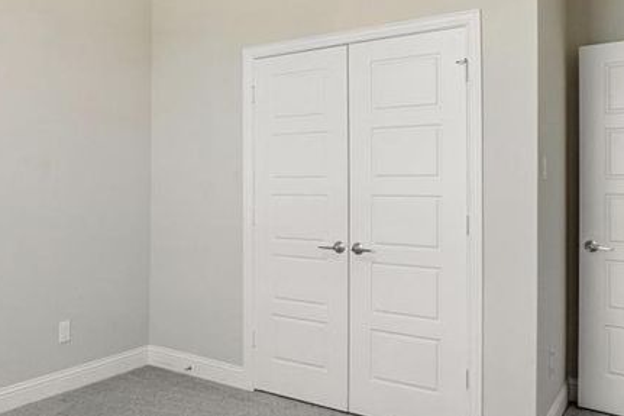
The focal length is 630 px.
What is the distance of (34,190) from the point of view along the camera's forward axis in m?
3.52

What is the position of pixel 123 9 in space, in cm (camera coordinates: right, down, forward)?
(-130, -138, 415)

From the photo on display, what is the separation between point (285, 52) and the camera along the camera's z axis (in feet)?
12.7

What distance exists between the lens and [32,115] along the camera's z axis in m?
3.49

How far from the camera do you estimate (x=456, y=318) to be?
11.5 ft

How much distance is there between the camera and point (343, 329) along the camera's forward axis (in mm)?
3792

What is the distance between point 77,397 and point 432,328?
2083 mm

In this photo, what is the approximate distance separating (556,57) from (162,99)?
242 cm

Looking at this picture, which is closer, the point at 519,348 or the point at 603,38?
the point at 519,348

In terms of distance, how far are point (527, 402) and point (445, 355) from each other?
0.41 metres

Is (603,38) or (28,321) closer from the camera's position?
(28,321)

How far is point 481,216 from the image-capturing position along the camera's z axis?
11.1 ft

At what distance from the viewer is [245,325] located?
4.09 meters

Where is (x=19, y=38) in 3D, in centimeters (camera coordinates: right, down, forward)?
(-170, -99, 339)

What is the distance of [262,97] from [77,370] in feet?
6.84

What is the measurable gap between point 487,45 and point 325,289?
159 centimetres

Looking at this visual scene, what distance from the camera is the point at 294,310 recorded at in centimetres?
395

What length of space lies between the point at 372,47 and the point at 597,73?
4.31ft

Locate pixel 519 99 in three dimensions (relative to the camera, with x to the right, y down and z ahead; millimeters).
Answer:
(960, -531, 3295)

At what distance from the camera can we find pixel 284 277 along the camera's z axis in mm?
3972
